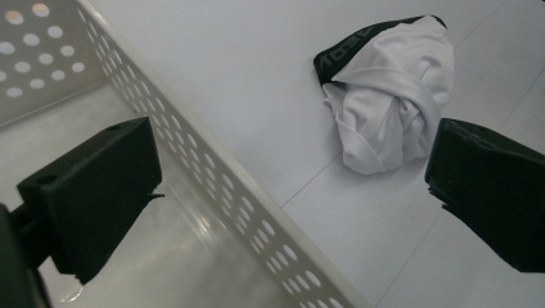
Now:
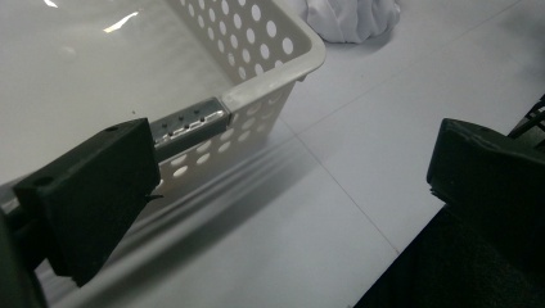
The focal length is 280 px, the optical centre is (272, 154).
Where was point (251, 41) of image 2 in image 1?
[303, 284]
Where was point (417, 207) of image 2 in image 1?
out of view
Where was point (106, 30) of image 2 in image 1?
hidden
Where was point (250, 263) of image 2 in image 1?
out of view
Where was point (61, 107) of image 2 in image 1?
out of view
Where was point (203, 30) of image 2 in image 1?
[230, 218]
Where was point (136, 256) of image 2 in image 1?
out of view
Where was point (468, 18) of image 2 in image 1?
[509, 88]
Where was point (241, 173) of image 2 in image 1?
out of view
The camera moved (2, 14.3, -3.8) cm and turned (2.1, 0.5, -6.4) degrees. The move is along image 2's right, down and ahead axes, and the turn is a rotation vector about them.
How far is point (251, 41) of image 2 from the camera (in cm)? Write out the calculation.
Same point in image 1: (303, 284)
Lens distortion: small
Corrected for the turn = (303, 284) rotated by (-2.1, -0.5, 6.4) degrees = (286, 299)
Shift in y = 299 − 41 = 258 px
Pixels from centre = 299 − 154 = 145 px
Depth = (focal length × move down − pixels from centre × move ahead) ÷ shift = (280 × 14.3 − 145 × (-3.8)) ÷ 258 = (4004 − (-551)) ÷ 258 = 4555 ÷ 258 = 17.7 cm
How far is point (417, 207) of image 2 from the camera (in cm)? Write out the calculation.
Same point in image 1: out of view, so can't triangulate
Depth by eye ≈ 20.2 cm
